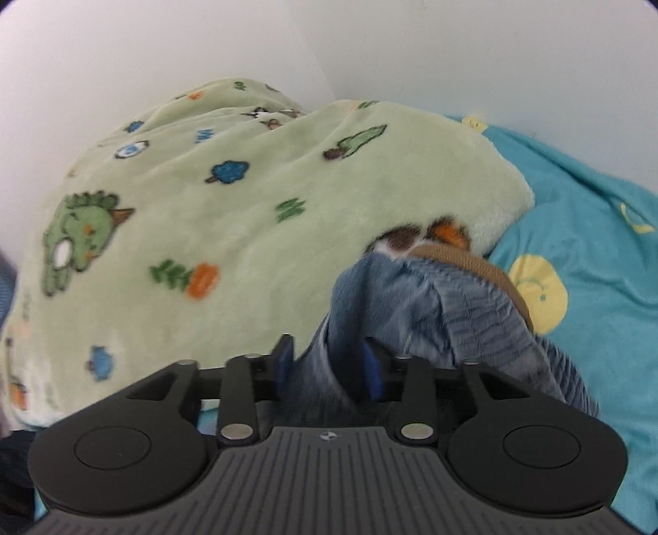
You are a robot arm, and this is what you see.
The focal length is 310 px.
Prompt: Give the pixel coordinates of the green blanket. Answer "n/a" if you can't see it.
Response: <206, 198>

Prompt: I'm trying to figure out how much farther back the surface at <100, 78> is than the surface at <477, 45>. Any idea? I need it in inches. A rough figure will do.
Response: 8 in

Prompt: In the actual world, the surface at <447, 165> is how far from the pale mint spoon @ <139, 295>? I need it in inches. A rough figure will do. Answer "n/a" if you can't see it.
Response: n/a

Prompt: Depth estimate for the surface at <348, 129>, please. I need it in inches. A rough figure will do.
Response: 15 in

